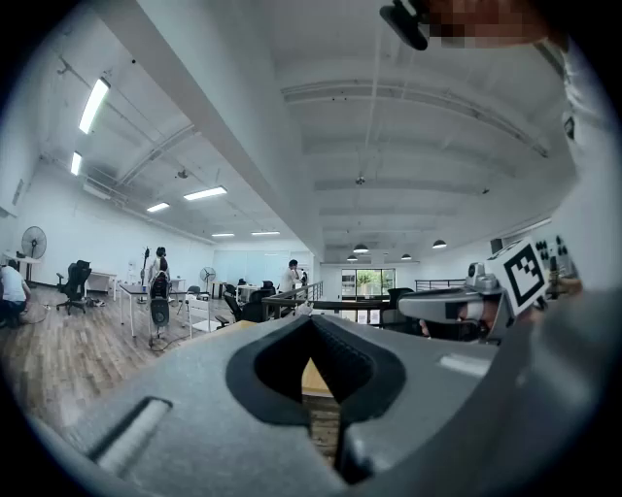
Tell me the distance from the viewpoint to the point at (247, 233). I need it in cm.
about 670.7 cm

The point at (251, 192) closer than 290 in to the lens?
yep

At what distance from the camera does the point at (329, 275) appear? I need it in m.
about 6.589 m

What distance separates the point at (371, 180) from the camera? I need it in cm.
about 367.1 cm

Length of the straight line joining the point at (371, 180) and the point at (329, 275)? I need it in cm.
about 437.9 cm

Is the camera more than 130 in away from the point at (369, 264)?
yep

